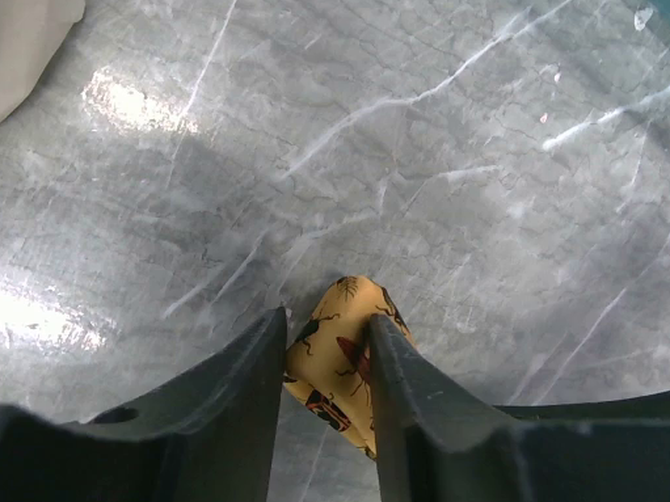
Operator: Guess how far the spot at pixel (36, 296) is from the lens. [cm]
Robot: 14.6
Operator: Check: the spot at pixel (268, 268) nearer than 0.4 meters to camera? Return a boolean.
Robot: true
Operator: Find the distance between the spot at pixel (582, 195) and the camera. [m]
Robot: 0.205
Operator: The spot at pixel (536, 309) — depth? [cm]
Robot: 20.6
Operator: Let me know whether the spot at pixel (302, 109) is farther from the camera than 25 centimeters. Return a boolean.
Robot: false
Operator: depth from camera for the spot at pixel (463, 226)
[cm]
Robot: 18.9
